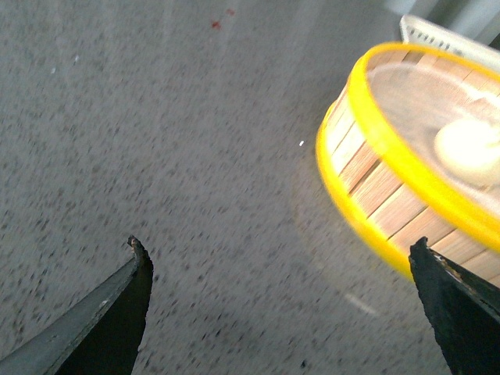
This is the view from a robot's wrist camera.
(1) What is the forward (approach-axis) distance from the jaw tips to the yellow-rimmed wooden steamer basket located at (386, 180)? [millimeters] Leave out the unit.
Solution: 82
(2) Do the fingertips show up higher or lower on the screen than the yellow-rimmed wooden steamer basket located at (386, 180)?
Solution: lower
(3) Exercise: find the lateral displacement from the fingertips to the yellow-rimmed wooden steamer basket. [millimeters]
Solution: right 70
